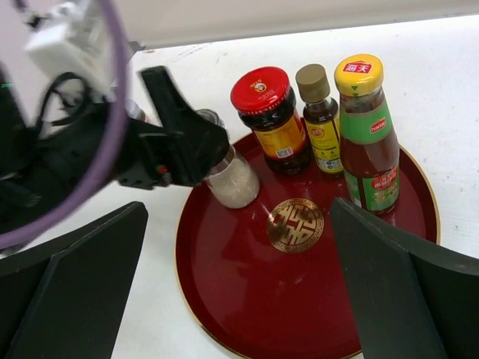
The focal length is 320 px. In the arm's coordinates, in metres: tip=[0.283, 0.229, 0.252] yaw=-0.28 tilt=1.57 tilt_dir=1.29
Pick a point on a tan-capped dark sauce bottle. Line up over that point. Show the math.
Tan-capped dark sauce bottle: at (321, 111)
Going straight down, the gripper lands at: (332, 323)
Offset right in the picture ≈ 0.040 m (measured parallel to the ground, though from here the point appears left of the landing spot)
Offset up in the picture ≈ 0.164 m
Picture right, in the arm's axes = (cos(yaw), sin(yaw)) = (cos(-0.28), sin(-0.28)) = (0.961, -0.276)
Picture up, in the arm's axes = (-sin(yaw), cos(yaw)) = (0.276, 0.961)
Move = offset right · picture right + offset up · picture up = 0.040 · (0.961, -0.276) + 0.164 · (0.276, 0.961) = (0.084, 0.147) m
Target = tip + move = (0.283, 0.229) + (0.084, 0.147) = (0.367, 0.376) m
Distance to move = √(0.084² + 0.147²) = 0.169 m
Lined up already (within 0.02 m)? 0.169 ≥ 0.02, so no
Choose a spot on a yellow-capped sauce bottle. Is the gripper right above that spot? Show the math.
Yellow-capped sauce bottle: at (370, 149)
Going straight down, the gripper lands at: (332, 323)
Offset right in the picture ≈ 0.072 m
Offset up in the picture ≈ 0.099 m
Picture right, in the arm's axes = (cos(yaw), sin(yaw)) = (cos(-0.28), sin(-0.28)) = (0.961, -0.276)
Picture up, in the arm's axes = (-sin(yaw), cos(yaw)) = (0.276, 0.961)
Move = offset right · picture right + offset up · picture up = 0.072 · (0.961, -0.276) + 0.099 · (0.276, 0.961) = (0.097, 0.075) m
Target = tip + move = (0.283, 0.229) + (0.097, 0.075) = (0.380, 0.304) m
Distance to move = √(0.097² + 0.075²) = 0.123 m
Lined up (within 0.02 m)? 0.123 ≥ 0.02, so no
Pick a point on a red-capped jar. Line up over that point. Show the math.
Red-capped jar: at (262, 96)
Going straight down, the gripper lands at: (332, 323)
Offset right in the picture ≈ -0.013 m
Offset up in the picture ≈ 0.186 m
Picture right, in the arm's axes = (cos(yaw), sin(yaw)) = (cos(-0.28), sin(-0.28)) = (0.961, -0.276)
Picture up, in the arm's axes = (-sin(yaw), cos(yaw)) = (0.276, 0.961)
Move = offset right · picture right + offset up · picture up = -0.013 · (0.961, -0.276) + 0.186 · (0.276, 0.961) = (0.039, 0.182) m
Target = tip + move = (0.283, 0.229) + (0.039, 0.182) = (0.322, 0.411) m
Distance to move = √(0.039² + 0.182²) = 0.186 m
Lined up already (within 0.02 m)? 0.186 ≥ 0.02, so no
